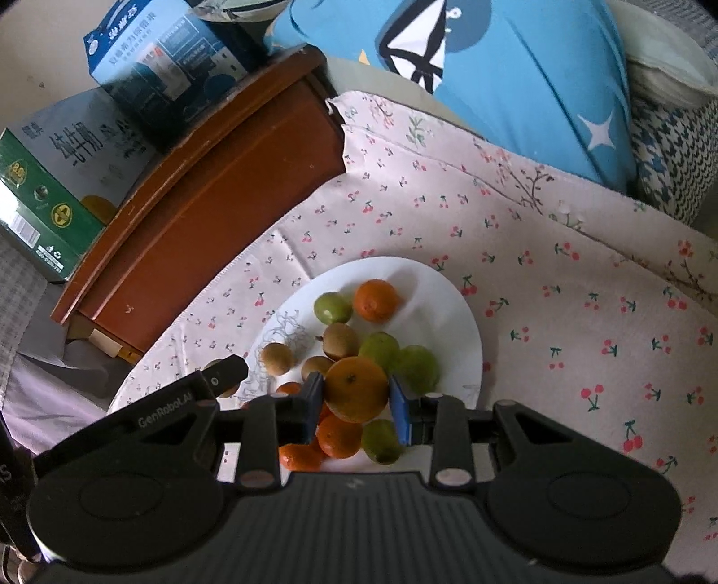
To make 'the brown fruit at <355, 384> is ___ the camera than the kiwi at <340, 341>' false, which would you put in the blank, closer to or farther from?
=> Farther from.
If the orange at <377, 301> were picked up and set down right beside the brown fruit at <355, 384>, would it have moved mostly toward the camera or away from the camera?
=> Toward the camera.
